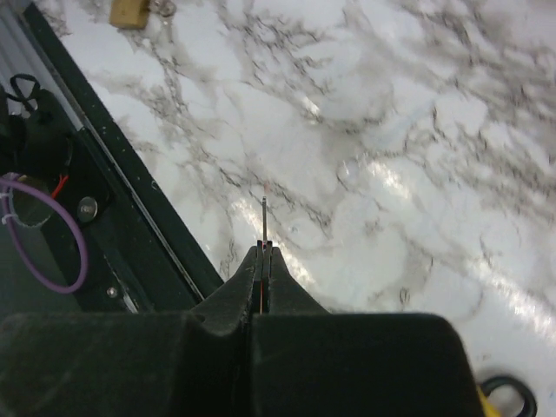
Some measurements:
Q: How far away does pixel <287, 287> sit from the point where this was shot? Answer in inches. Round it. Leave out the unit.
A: 4
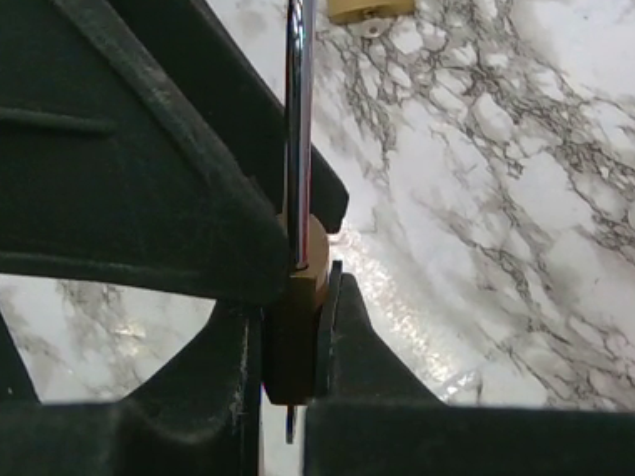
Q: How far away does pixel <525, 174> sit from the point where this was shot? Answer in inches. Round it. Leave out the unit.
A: 17
